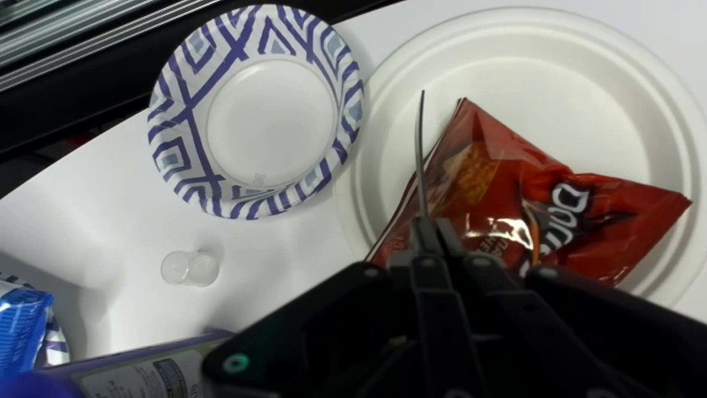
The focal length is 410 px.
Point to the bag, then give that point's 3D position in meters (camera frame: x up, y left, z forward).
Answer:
(505, 202), at (-0.001, -0.076, 0.207)

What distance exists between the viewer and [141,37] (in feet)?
1.11

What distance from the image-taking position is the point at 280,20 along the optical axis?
0.28 metres

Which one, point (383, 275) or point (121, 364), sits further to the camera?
point (121, 364)

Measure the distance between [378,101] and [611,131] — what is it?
149 millimetres

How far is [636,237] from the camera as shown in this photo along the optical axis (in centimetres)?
21.0

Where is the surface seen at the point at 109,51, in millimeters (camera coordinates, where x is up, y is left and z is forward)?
(126, 208, 342)

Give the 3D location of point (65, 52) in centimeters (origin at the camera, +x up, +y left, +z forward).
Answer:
(12.2, 23.9, 33.3)

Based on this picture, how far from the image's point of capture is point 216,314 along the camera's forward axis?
0.28 meters

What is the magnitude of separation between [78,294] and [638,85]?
1.351 feet

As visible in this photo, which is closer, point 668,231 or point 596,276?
point 596,276

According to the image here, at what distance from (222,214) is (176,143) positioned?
6.9cm

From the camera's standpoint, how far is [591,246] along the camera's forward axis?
213mm

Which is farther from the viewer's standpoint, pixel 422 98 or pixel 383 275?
pixel 422 98

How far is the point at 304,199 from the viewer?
0.815 ft

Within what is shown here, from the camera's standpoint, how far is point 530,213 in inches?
8.35

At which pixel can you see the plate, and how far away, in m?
[586,99], 0.263 m

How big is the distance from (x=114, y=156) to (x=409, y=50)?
24.3 cm

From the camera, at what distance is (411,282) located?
11.7 centimetres
